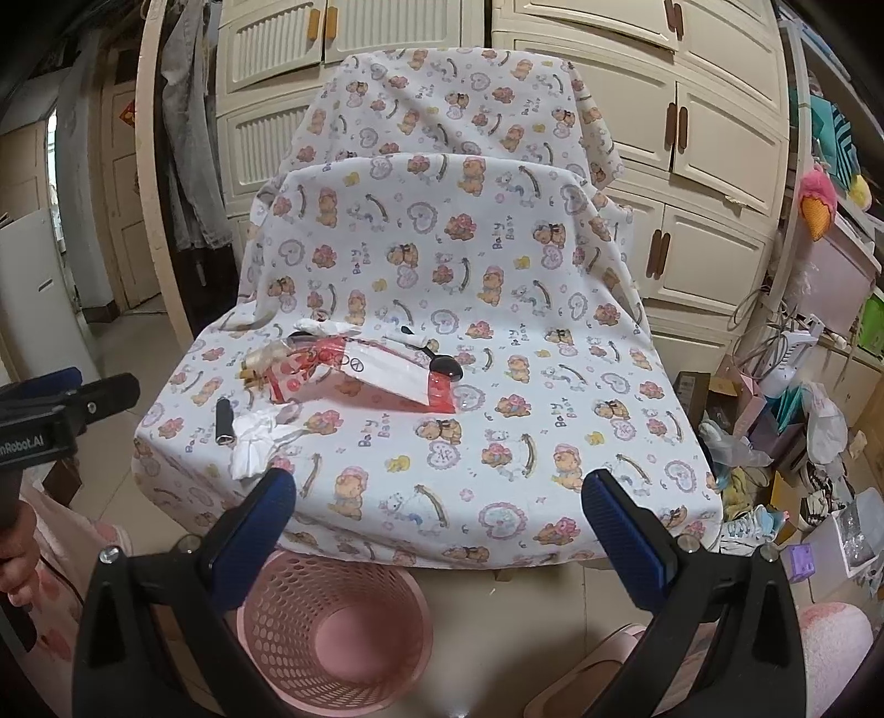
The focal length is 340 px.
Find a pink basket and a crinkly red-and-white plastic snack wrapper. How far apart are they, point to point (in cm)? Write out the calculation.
Pink basket: at (338, 637), depth: about 42.7 cm
Crinkly red-and-white plastic snack wrapper: at (369, 362), depth: about 27.0 cm
Difference across the image: about 47.3 cm
Depth difference = 42.7 - 27.0 = 15.7 cm
Total distance = sqrt(difference across the image^2 + depth difference^2) = sqrt(47.3^2 + 15.7^2) = 49.8 cm
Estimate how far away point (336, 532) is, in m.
0.27
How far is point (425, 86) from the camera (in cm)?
39.4
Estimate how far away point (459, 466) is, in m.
0.24
